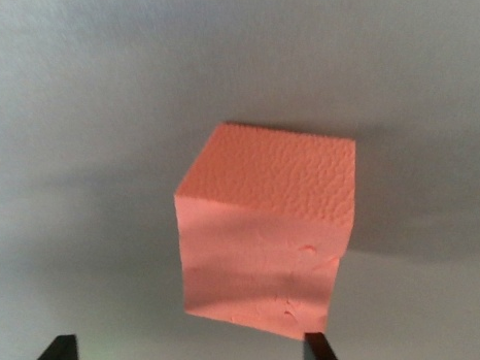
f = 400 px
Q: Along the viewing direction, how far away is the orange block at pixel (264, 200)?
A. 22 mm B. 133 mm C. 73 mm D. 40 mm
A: B
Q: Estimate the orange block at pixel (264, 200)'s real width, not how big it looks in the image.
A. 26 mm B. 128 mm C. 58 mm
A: C
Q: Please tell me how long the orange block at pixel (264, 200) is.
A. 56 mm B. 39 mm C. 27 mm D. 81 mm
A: D
